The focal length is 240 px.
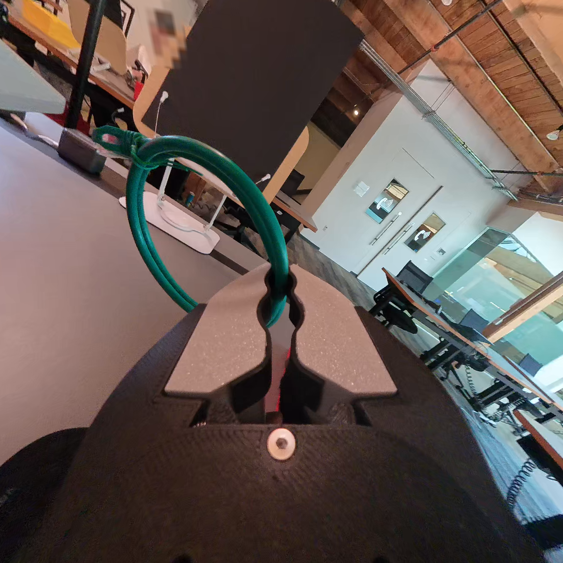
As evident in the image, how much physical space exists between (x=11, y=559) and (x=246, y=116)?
0.65 m

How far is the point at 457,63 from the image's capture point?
320.9 centimetres

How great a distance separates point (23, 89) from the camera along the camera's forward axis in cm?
7.8

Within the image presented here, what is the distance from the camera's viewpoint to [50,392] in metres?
0.22

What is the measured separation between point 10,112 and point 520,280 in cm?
685.0

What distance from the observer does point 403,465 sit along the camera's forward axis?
0.05m

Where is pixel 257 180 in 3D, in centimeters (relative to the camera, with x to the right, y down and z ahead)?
(-5.5, -23.5, 55.0)

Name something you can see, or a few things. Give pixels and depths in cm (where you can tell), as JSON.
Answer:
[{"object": "black board", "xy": [252, 85], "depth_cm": 50.6}, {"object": "plug", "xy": [106, 140], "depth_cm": 12.0}, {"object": "grey table", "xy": [61, 289], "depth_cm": 29.5}, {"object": "green coiled cable", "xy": [201, 213]}]

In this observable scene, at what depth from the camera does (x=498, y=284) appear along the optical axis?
480.2 cm

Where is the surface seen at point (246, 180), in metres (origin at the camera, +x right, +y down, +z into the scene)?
(-0.015, -0.044, 0.103)

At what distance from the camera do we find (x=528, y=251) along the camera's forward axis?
4.46 metres

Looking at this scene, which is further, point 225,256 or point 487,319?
point 487,319

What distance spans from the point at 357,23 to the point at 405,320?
4871 millimetres

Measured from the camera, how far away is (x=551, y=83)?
9.142ft

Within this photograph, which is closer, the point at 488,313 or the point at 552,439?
the point at 552,439

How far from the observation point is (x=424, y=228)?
490.3cm

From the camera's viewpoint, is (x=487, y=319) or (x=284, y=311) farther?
(x=487, y=319)

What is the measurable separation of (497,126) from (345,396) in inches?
208.53
